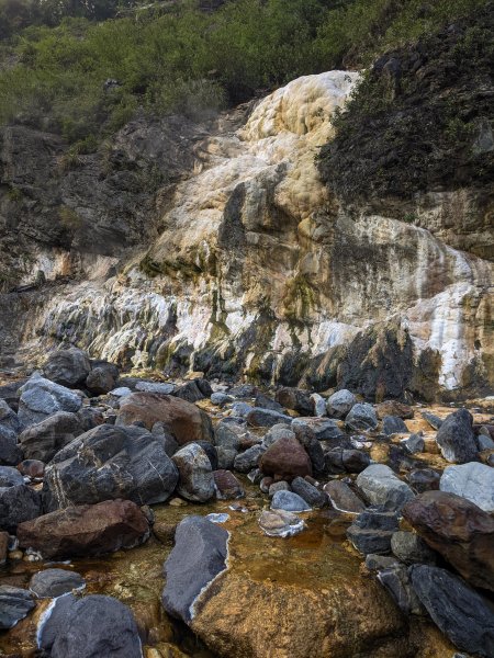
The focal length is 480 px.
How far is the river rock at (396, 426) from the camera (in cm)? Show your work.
Opposite edges: (381, 429), (408, 429)
Actual span ≈ 37.7 cm
Apparent span = 408 − 381 = 27 px
Depth = focal length × actual span ÷ apparent span = 480 × 37.7 ÷ 27 = 670.2 cm
